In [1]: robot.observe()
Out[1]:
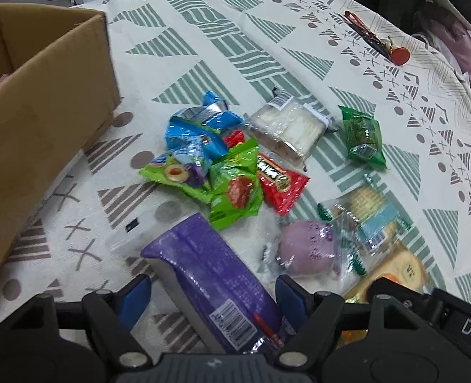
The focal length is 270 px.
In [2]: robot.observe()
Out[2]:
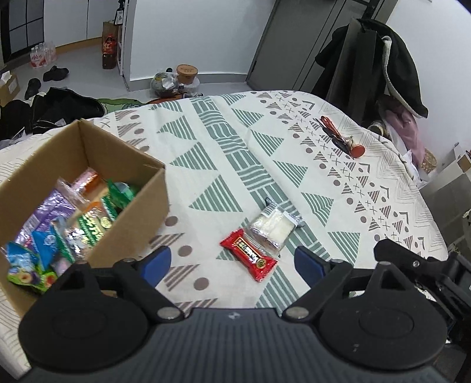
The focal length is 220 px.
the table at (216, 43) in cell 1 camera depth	28.6 cm.
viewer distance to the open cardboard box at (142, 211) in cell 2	19.5 cm.
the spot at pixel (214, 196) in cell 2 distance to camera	32.6 cm.
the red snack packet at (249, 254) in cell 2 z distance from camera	26.8 cm.
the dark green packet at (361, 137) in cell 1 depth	22.9 cm.
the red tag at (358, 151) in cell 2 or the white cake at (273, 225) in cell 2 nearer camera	The white cake.
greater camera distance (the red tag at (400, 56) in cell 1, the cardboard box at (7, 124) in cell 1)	The red tag.
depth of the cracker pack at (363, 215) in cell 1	18.5 cm.
